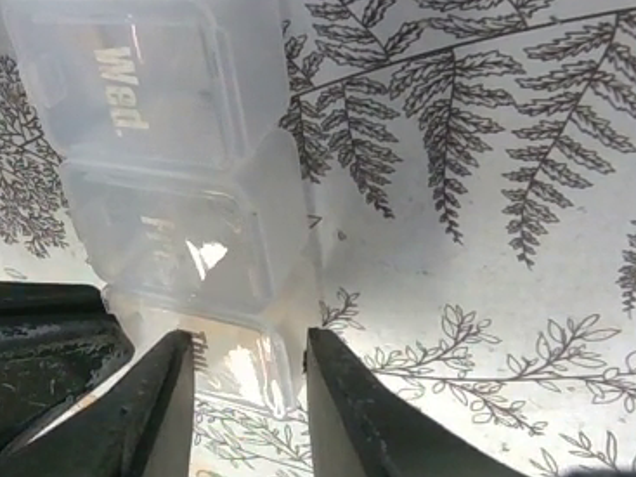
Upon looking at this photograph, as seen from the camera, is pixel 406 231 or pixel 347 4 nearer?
pixel 347 4

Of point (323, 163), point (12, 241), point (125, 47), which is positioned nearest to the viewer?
point (125, 47)

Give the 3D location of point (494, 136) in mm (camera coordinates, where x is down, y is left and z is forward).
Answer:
(-16, -28, 121)

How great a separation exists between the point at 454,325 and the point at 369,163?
0.038 m

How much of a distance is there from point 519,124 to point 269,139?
0.132 ft

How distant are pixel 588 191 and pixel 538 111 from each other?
0.016m

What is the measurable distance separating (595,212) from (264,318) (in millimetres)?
59

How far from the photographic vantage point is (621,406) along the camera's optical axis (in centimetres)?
14.5

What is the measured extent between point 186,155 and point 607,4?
0.065m

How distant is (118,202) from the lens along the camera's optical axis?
129 millimetres

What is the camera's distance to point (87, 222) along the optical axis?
13.4 centimetres

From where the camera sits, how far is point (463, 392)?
0.159 m

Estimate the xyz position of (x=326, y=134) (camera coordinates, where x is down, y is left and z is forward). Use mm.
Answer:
(-18, -1, 133)

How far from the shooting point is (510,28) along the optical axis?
0.363 ft

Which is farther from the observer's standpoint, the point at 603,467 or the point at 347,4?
the point at 603,467

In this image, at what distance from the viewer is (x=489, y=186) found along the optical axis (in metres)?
0.127

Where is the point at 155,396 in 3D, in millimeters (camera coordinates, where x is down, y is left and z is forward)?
(22, 23, 103)

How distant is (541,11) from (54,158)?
0.108m

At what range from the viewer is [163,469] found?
0.098 m

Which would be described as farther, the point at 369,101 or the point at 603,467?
the point at 603,467

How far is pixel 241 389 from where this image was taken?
0.500 ft

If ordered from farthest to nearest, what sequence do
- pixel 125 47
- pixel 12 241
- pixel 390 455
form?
pixel 12 241 → pixel 125 47 → pixel 390 455

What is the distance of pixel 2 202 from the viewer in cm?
18.2
